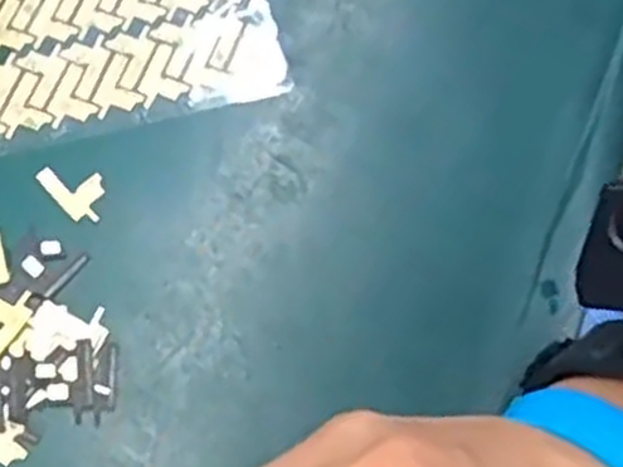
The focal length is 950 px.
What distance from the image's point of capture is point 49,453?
0.940 feet

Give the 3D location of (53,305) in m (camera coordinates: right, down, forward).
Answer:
(-0.084, 0.024, 0.300)

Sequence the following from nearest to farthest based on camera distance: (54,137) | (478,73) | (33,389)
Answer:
(33,389)
(54,137)
(478,73)

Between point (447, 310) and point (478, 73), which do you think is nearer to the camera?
point (447, 310)

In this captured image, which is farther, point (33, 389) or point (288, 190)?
point (288, 190)

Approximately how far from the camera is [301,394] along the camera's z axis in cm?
30.7

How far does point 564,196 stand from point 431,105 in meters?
0.06

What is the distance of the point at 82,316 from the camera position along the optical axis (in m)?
0.30

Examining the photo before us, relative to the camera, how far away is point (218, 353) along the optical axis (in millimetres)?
307

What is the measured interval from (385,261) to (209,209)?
62 millimetres

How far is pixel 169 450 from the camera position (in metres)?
0.29

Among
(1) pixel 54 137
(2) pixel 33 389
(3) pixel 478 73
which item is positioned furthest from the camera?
(3) pixel 478 73

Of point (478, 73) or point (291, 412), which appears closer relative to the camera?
point (291, 412)

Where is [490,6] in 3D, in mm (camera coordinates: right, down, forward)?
(67, -86, 374)

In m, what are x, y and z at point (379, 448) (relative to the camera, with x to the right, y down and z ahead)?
(0.013, 0.042, 0.191)

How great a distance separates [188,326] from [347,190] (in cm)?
7.5

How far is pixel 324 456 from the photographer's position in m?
0.20

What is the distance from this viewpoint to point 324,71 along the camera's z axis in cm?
34.9

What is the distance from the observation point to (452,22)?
36.8 cm

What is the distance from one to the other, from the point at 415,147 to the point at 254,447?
0.398ft

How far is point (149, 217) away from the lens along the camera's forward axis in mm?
320

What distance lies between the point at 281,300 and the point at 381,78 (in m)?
0.09

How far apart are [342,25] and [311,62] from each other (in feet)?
0.07
